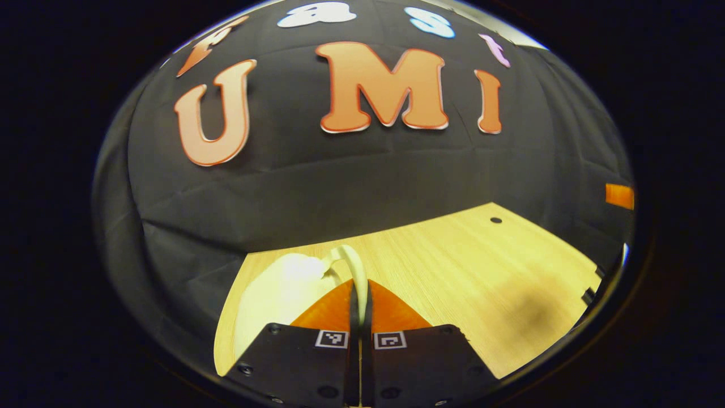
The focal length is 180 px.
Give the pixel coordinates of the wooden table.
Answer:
(487,272)

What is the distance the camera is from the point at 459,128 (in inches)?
20.22

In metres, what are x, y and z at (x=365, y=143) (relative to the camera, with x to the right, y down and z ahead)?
(0.010, -0.198, 0.465)

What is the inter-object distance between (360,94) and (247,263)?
0.737 metres

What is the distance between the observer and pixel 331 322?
7.7 cm

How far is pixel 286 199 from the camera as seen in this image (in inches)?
19.57

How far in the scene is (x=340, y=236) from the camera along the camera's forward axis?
61.7 cm

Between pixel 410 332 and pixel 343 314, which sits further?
pixel 343 314

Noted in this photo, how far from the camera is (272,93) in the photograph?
0.324 m

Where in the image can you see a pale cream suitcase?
[277, 289]

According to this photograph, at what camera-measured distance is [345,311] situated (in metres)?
0.088

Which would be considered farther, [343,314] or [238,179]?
[238,179]

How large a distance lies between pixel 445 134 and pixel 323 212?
1.631 feet

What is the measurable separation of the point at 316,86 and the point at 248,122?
0.198m

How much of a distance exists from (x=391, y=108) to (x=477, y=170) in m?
0.451

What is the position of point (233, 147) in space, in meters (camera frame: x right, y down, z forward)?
(-0.338, -0.180, 0.366)

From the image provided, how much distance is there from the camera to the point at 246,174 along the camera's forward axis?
422 millimetres

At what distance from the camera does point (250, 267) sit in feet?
1.797
